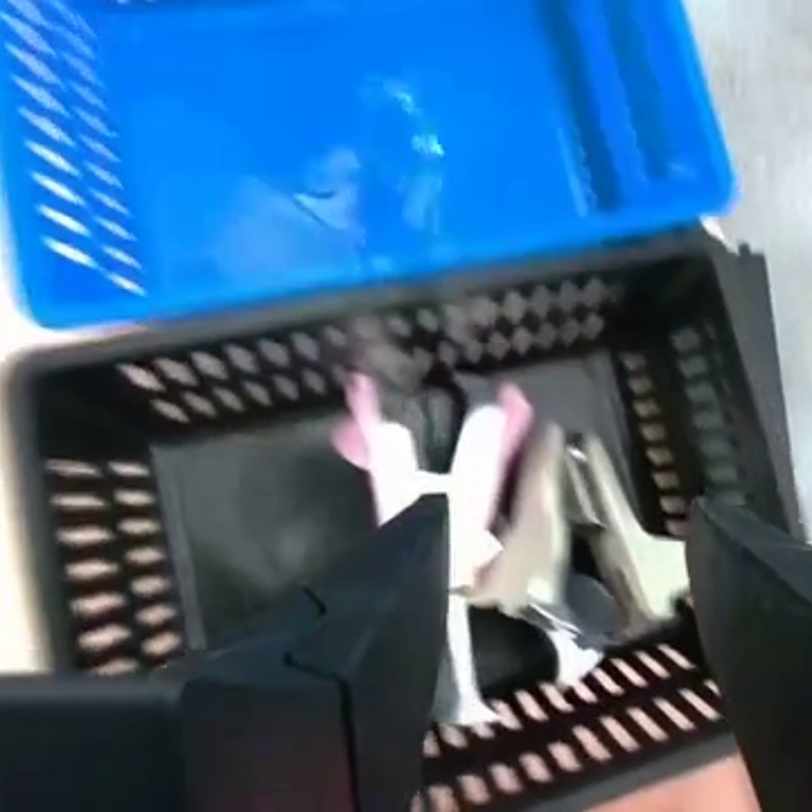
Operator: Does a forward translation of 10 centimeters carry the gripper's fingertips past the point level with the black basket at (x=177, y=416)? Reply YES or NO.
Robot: YES
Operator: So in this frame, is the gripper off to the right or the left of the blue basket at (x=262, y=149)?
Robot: right
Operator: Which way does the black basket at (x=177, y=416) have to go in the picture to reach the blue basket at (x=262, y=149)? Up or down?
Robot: up
